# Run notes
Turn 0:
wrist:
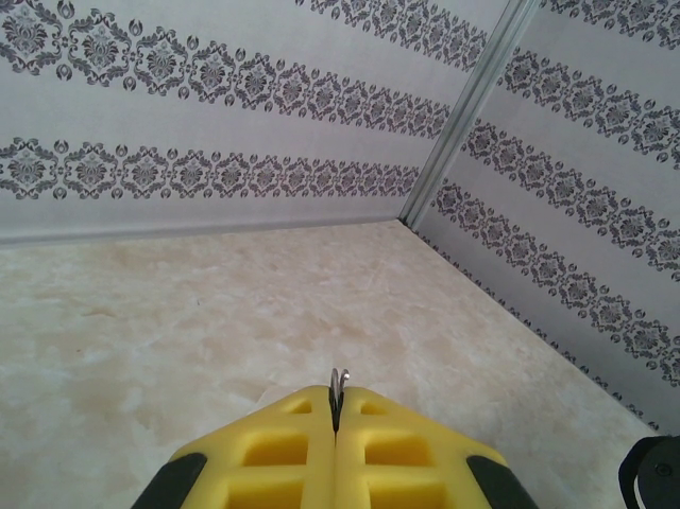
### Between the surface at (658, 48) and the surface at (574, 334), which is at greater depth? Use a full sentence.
Between the surface at (658, 48) and the surface at (574, 334), the one lying at greater depth is the surface at (574, 334).

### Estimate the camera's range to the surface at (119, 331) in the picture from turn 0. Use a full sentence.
The surface at (119, 331) in the picture from turn 0 sits 39 centimeters from the camera.

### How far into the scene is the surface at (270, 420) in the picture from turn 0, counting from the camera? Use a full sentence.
The surface at (270, 420) in the picture from turn 0 is at a depth of 8 centimeters.

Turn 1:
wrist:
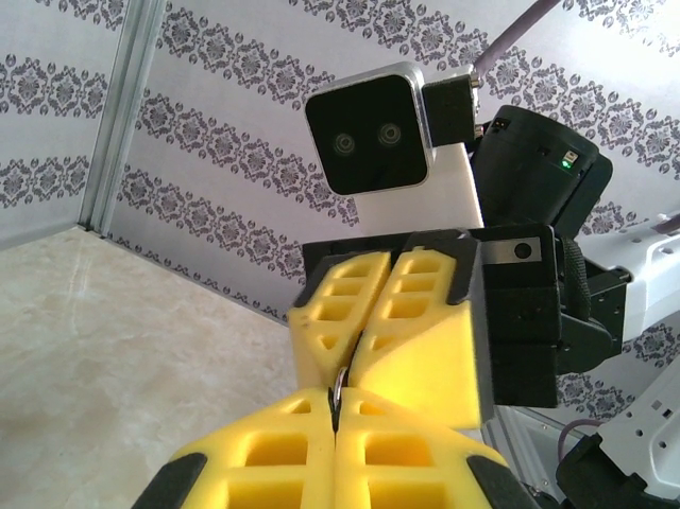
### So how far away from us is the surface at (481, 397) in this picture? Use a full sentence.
The distance between the lens and the surface at (481, 397) is 11 centimeters.

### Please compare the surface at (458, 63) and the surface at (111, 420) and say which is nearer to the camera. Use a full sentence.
In the comparison between the surface at (458, 63) and the surface at (111, 420), the closer to the camera is the surface at (111, 420).

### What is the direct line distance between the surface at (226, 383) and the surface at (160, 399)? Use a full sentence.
Going straight from the surface at (226, 383) to the surface at (160, 399) covers 8 centimeters.

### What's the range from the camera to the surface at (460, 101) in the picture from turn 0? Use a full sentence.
The depth at the surface at (460, 101) in the picture from turn 0 is 81 centimeters.

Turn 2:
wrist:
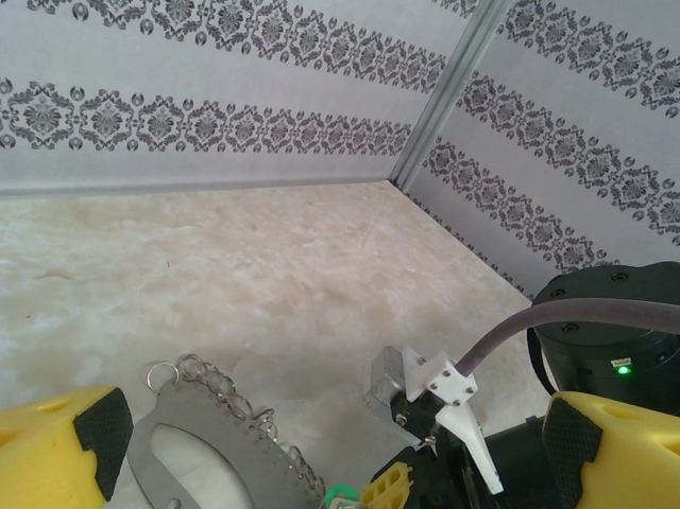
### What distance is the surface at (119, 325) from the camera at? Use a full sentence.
Relative to the camera, the surface at (119, 325) sits at a depth of 35 centimeters.

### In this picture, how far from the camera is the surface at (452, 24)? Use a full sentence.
The surface at (452, 24) appears at a camera distance of 70 centimeters.

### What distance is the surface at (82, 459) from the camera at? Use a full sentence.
The surface at (82, 459) is at a depth of 8 centimeters.

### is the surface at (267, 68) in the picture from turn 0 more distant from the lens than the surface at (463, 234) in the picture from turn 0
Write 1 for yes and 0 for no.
0

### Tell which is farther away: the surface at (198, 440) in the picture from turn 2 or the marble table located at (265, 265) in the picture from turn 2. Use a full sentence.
Of the surface at (198, 440) in the picture from turn 2 and the marble table located at (265, 265) in the picture from turn 2, the more distant from the viewpoint is the marble table located at (265, 265) in the picture from turn 2.

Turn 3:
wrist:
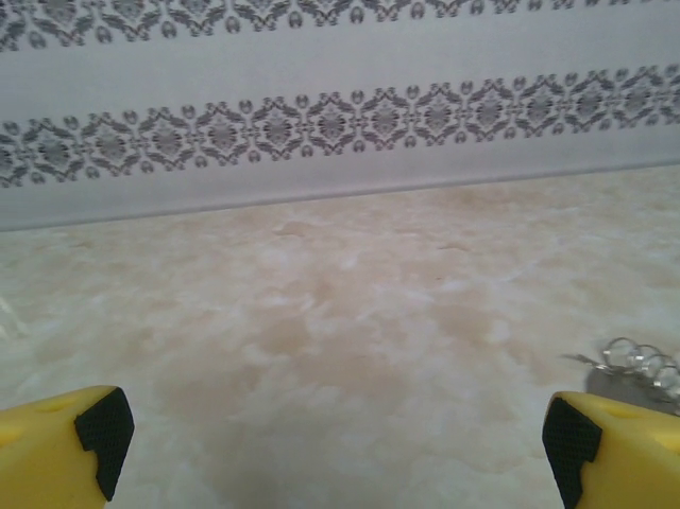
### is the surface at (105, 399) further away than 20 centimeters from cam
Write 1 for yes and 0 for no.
0

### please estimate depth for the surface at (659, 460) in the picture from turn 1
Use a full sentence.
Looking through the camera, the surface at (659, 460) in the picture from turn 1 is about 36 centimeters away.

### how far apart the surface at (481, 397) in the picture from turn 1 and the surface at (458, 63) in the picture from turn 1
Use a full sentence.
The distance separating the surface at (481, 397) in the picture from turn 1 and the surface at (458, 63) in the picture from turn 1 is roughly 60 centimeters.

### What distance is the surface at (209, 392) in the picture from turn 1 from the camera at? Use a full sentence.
From the lens, the surface at (209, 392) in the picture from turn 1 is about 46 centimeters away.

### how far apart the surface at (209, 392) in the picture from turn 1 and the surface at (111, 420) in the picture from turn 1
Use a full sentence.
In the real scene, the surface at (209, 392) in the picture from turn 1 and the surface at (111, 420) in the picture from turn 1 are separated by 10 centimeters, point to point.

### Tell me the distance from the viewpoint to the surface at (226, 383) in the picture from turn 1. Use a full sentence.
The distance from the camera to the surface at (226, 383) in the picture from turn 1 is 49 centimeters.

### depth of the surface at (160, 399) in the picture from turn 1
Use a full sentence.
Seen from the camera, the surface at (160, 399) in the picture from turn 1 lies at a depth of 43 centimeters.

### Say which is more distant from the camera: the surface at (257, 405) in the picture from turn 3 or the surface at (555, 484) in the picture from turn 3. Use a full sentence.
Measured from the camera, the farther of the surface at (257, 405) in the picture from turn 3 and the surface at (555, 484) in the picture from turn 3 is the surface at (257, 405) in the picture from turn 3.

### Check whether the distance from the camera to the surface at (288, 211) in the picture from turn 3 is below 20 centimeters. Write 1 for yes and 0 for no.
0

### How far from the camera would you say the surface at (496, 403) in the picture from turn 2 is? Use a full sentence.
The distance between the lens and the surface at (496, 403) in the picture from turn 2 is 45 centimeters.

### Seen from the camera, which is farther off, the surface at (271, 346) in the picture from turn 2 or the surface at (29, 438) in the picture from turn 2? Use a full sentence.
Of the surface at (271, 346) in the picture from turn 2 and the surface at (29, 438) in the picture from turn 2, the more distant from the viewpoint is the surface at (271, 346) in the picture from turn 2.

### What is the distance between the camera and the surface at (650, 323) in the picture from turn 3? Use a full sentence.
The z-distance from the camera to the surface at (650, 323) in the picture from turn 3 is 30 centimeters.

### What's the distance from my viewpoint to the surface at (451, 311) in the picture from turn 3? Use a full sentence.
By my estimate, the surface at (451, 311) in the picture from turn 3 is 32 centimeters from the camera.

